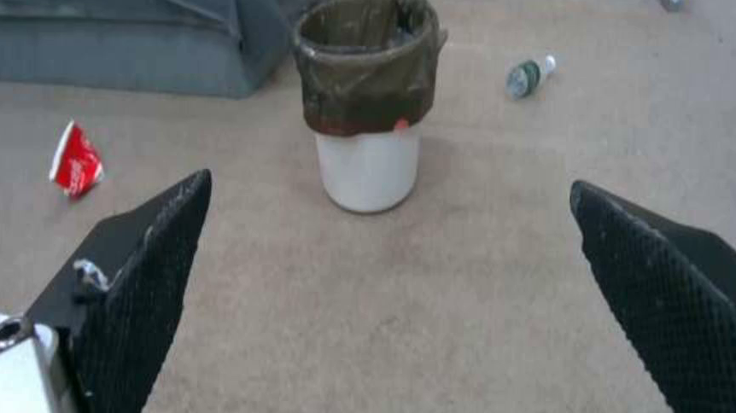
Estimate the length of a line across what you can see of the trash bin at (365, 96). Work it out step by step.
Actual size ≈ 22.3 cm
Opposite edges: (304, 106), (434, 86)
Apparent size = √((434 − 304)² + (106 − 86)²) = 132 px
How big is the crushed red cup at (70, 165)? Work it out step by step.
Actual size ≈ 11.7 cm
Opposite edges: (55, 182), (91, 144)
Apparent size = √((91 − 55)² + (182 − 144)²) = 52 px
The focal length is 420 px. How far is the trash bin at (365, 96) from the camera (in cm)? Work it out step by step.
Distance = focal length × actual size / apparent size = 420 × 22.3 / 132 = 71.0 cm
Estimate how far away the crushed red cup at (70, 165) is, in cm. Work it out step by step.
Distance = focal length × actual size / apparent size = 420 × 11.7 / 52 = 94.5 cm
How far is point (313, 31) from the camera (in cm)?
79.5
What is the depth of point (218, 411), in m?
0.563
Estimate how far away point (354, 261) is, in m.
0.725
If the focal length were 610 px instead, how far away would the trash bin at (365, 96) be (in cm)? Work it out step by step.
Distance = focal length × actual size / apparent size = 610 × 22.3 / 132 = 103.1 cm
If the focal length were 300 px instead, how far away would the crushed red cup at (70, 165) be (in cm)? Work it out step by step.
Distance = focal length × actual size / apparent size = 300 × 11.7 / 52 = 67.5 cm
